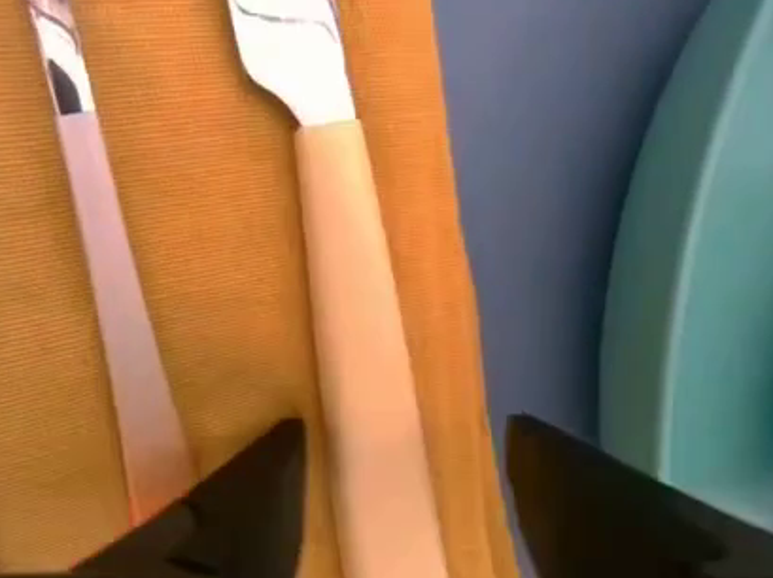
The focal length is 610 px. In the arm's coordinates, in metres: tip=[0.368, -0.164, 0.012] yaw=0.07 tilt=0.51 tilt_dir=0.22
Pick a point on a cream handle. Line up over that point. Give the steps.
Cream handle: pixel (369, 437)
Spot straight below the gripper: (401, 436)
Offset right in the image: about -0.008 m
Offset up in the image: about 0.003 m
Image right, in the arm's axes = (cos(yaw), sin(yaw)) = (cos(0.07), sin(0.07)) = (0.998, 0.070)
Image up, in the arm's axes = (-sin(yaw), cos(yaw)) = (-0.070, 0.998)
Move = offset right * image right + offset up * image up = -0.008 * (0.998, 0.070) + 0.003 * (-0.070, 0.998) = (-0.008, 0.002) m
New position = tip + move = (0.368, -0.164) + (-0.008, 0.002) = (0.360, -0.162) m
Length of the move = sqrt((-0.008)^2 + 0.002^2) = 0.008 m
Lined up before the move (within 0.02 m)? 0.008 < 0.02, so yes
